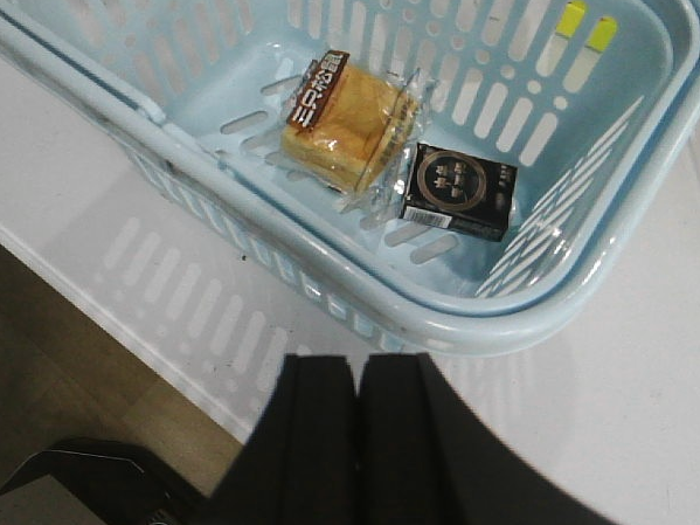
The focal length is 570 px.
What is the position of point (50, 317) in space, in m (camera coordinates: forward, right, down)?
(1.147, -0.591, 0.108)

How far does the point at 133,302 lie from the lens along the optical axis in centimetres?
39.1

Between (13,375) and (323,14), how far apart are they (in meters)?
0.998

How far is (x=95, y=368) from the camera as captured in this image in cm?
111.3

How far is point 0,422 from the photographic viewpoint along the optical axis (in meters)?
1.068

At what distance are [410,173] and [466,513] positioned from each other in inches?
13.54

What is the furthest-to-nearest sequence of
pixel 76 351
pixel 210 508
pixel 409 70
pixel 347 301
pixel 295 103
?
1. pixel 76 351
2. pixel 409 70
3. pixel 295 103
4. pixel 347 301
5. pixel 210 508

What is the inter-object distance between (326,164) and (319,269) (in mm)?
193

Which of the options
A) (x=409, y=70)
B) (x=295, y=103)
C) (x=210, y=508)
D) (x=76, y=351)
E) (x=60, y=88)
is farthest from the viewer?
(x=76, y=351)

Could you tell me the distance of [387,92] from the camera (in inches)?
15.87

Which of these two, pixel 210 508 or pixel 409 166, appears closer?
pixel 210 508

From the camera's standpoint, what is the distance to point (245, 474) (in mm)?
80

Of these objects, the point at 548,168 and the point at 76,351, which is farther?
the point at 76,351

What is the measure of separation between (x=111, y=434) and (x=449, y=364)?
2.898ft

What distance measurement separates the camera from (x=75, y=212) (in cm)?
41.4

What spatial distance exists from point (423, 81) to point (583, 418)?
0.827ft

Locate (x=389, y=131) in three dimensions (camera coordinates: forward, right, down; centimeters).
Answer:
(39.3, 2.7, -9.0)

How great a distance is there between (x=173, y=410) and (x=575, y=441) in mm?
876

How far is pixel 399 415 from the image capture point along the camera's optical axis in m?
0.094

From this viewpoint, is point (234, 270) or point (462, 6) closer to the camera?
point (462, 6)

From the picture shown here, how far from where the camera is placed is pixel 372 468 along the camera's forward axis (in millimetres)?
83

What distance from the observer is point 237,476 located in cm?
8.0

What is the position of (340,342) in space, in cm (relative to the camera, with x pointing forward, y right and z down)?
(38.8, -0.6, 5.3)
